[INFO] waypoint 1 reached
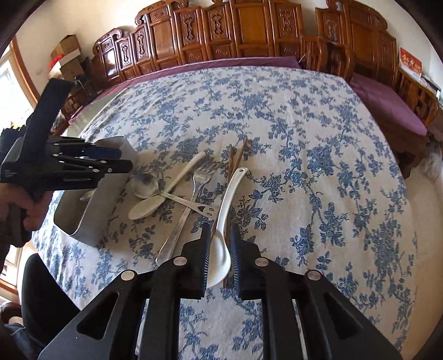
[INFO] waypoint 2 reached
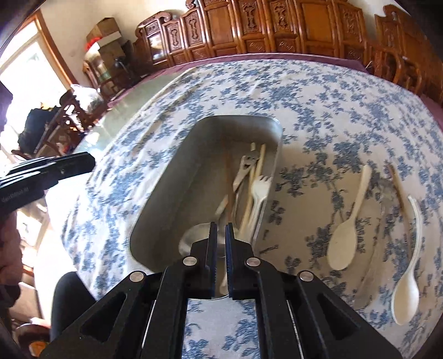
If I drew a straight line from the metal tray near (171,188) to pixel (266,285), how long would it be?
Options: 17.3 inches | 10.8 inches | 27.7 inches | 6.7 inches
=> 6.7 inches
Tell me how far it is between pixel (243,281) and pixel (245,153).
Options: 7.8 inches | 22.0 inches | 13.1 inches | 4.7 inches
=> 7.8 inches
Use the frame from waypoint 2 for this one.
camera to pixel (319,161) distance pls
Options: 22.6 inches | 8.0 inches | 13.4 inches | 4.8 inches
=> 8.0 inches
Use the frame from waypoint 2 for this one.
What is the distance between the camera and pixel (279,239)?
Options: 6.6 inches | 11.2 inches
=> 6.6 inches
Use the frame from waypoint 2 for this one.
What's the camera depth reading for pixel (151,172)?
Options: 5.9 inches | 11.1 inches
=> 11.1 inches
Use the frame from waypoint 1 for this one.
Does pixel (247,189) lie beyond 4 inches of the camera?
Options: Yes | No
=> Yes
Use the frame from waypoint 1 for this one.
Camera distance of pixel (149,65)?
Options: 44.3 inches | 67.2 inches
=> 44.3 inches
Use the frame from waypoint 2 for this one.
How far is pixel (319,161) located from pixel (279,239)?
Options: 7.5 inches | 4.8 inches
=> 4.8 inches
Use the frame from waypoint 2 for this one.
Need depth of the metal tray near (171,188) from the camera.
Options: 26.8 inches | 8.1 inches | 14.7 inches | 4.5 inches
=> 8.1 inches
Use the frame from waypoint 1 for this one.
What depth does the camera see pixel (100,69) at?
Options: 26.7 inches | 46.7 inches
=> 46.7 inches
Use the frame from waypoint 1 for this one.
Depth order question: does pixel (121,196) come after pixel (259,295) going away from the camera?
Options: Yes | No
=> Yes
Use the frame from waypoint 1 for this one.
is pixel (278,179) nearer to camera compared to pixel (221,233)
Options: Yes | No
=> No
